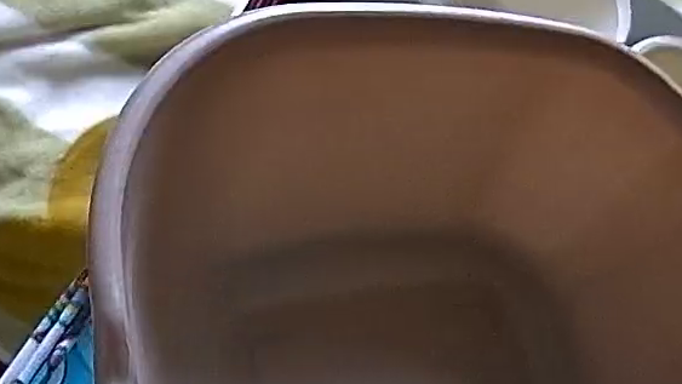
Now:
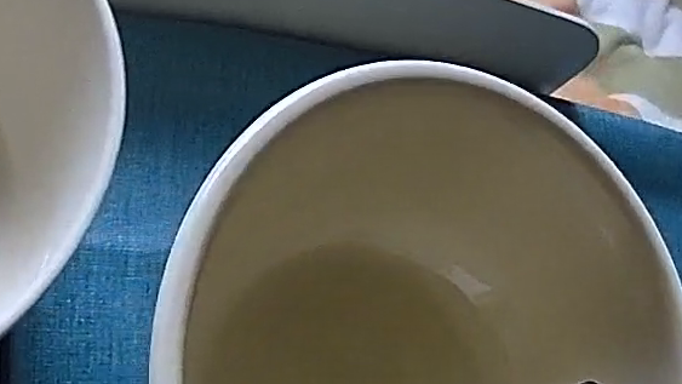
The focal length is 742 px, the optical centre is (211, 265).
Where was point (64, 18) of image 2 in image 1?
out of view
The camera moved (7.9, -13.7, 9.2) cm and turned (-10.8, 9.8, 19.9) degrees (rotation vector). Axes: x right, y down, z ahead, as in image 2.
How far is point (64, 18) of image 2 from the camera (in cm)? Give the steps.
Same point in image 1: out of view, so can't triangulate
Depth by eye: about 12.9 cm
